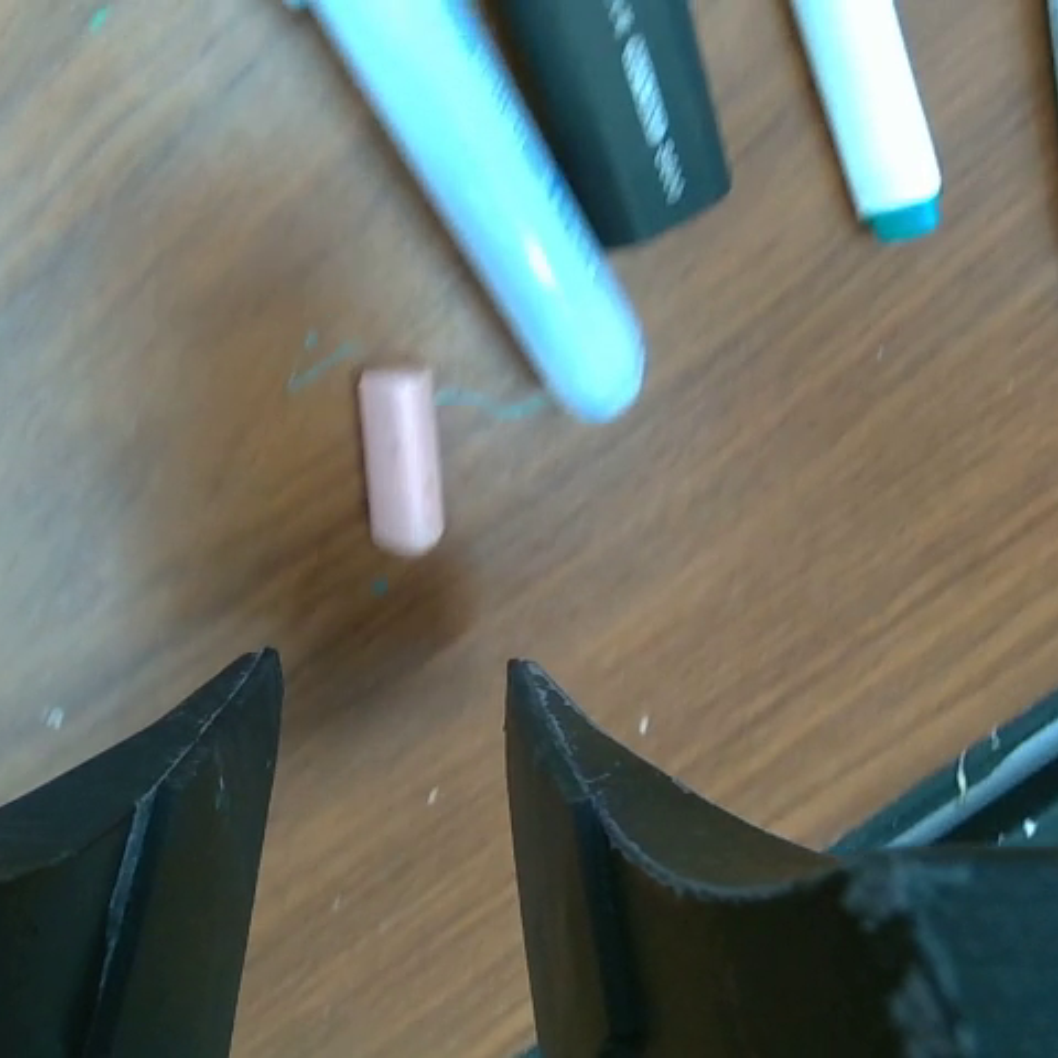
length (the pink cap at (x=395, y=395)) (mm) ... 32
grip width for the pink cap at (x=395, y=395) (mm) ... 12
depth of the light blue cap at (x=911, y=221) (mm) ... 146
